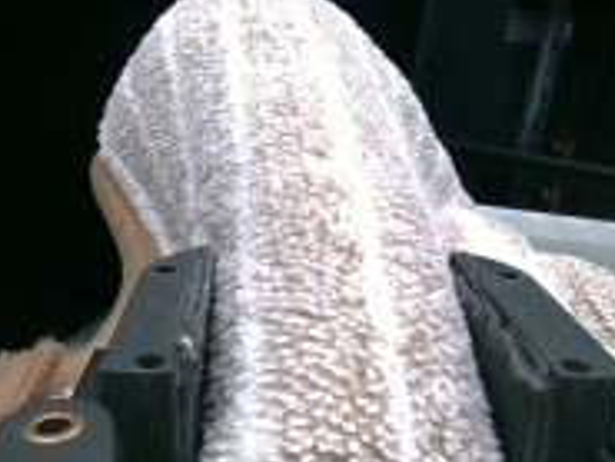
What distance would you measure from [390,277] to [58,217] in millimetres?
1255

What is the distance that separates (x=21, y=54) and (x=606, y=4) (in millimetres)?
1471

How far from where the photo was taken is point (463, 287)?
9.8 centimetres

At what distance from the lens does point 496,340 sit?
8.6 centimetres

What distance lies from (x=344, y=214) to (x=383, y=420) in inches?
1.37

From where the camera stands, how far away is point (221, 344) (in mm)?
88

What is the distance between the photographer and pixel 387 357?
84mm

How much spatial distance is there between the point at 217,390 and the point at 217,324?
1.1 cm

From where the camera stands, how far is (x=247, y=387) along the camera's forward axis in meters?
0.081

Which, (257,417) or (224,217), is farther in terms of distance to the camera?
(224,217)

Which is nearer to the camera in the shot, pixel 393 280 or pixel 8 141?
pixel 393 280

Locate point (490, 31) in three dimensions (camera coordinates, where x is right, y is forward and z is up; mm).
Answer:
(370, 1533, 404)

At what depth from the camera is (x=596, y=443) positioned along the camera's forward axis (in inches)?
2.87

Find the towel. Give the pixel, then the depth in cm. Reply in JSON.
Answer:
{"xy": [314, 224], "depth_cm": 10.1}

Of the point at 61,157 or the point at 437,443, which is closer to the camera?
the point at 437,443

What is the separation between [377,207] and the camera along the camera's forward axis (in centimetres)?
10.8

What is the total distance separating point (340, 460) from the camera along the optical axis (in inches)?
2.88

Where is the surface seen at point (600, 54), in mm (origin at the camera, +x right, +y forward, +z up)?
(751, 1946, 450)
